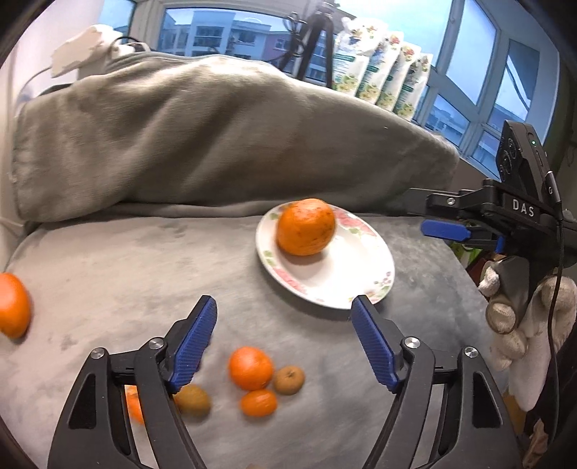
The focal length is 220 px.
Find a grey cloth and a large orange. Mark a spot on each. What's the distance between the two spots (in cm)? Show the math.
Grey cloth: at (223, 135), depth ≈ 24.1 cm
Large orange: at (307, 225), depth ≈ 23.1 cm
Difference across the image ≈ 14.8 cm
Depth difference = 24.1 - 23.1 = 1.0 cm
Total distance = √(difference across the image² + depth difference²) = √(14.8² + 1.0²) = 14.8 cm
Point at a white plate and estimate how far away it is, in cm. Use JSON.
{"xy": [357, 264], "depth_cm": 28.8}
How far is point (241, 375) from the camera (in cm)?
14.3
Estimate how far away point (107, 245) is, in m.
0.213
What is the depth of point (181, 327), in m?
0.084
